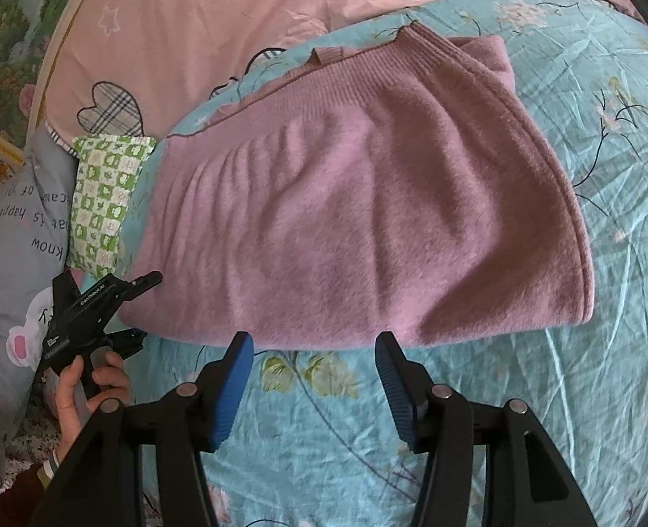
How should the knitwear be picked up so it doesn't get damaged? Grip it gently by a folded edge and lift slowly so the soft knit doesn't snag or stretch.
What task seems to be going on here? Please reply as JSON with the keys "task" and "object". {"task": "folding or arranging clothing on a bed", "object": "pink knit garment"}
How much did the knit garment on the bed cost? Can't tell from the photo.
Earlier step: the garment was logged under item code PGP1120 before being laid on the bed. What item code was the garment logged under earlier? The garment was logged under item code PGP1120.
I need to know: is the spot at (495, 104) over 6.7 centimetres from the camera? Yes.
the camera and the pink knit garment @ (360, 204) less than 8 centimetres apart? No.
